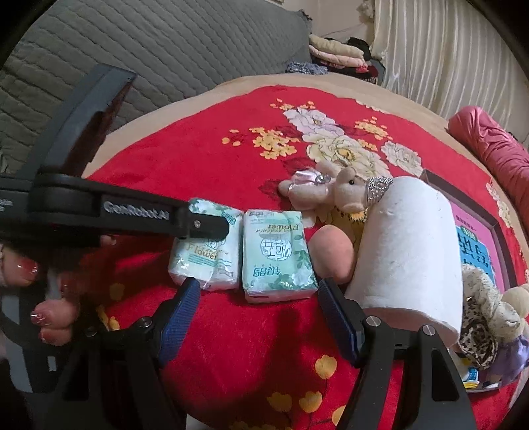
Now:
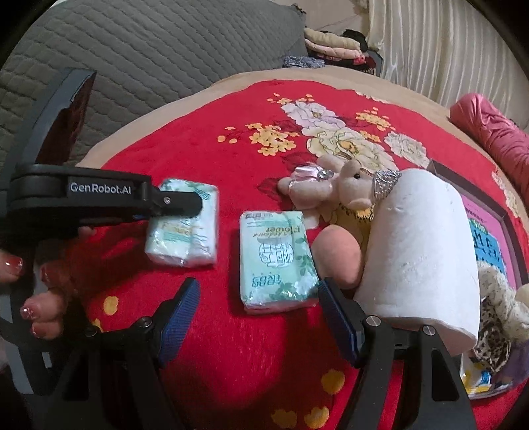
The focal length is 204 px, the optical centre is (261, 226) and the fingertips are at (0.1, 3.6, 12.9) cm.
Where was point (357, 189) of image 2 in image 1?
[351, 194]
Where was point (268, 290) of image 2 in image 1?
[268, 279]
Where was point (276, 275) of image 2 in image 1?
[275, 267]
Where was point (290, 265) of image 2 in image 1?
[288, 258]
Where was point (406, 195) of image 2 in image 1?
[397, 201]
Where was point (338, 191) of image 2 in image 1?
[333, 195]
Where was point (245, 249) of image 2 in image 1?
[248, 243]
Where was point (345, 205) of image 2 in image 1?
[340, 208]
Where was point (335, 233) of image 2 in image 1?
[330, 232]
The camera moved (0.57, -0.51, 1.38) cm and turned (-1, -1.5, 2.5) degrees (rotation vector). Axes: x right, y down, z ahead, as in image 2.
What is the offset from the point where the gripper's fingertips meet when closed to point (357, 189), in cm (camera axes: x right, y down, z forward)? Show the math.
Match in image 1: (351, 194)
Lens distortion: small
Corrected for the turn = (351, 194) rotated by (1, 1.5, -2.5) degrees = (356, 186)
Parallax in y = 186 − 189 = -3 px, too small to triangulate
Depth by eye ≈ 14.6 cm
Right of the camera ≈ 7.6 cm
Down from the camera ≈ -2.9 cm
Offset = (right, down, depth) − fingertips = (7.6, -2.9, 14.6) − (0.1, 3.6, 12.9) = (7.5, -6.5, 1.7) cm
Is that point where the fingertips would close? no
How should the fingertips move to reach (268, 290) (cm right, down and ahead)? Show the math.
Match in image 1: (268, 279)
Lens distortion: small
Corrected for the turn = (268, 279) rotated by (1, 1.5, -2.5) degrees = (276, 275)
Parallax in y = 275 − 290 = -15 px
Pixels from centre = 275 − 226 = 49 px
Depth = (focal length × move down − pixels from centre × move ahead) ÷ parallax = (204 × (-0.51) − 49 × 1.38) ÷ (-15) = (-104.04 − 67.62) ÷ (-15) = -171.66 ÷ (-15) = 11.4 cm
Right of the camera = (x − centre x) × depth ÷ focal length = (268 − 261) × 11.4 ÷ 204 = 0.4 cm
Down from the camera = (y − centre y) × depth ÷ focal length = (290 − 226) × 11.4 ÷ 204 = 3.6 cm
Offset = (right, down, depth) − fingertips = (0.4, 3.6, 11.4) − (0.1, 3.6, 12.9) = (0.3, 0.0, -1.5) cm
Is that point where the fingertips would close? yes
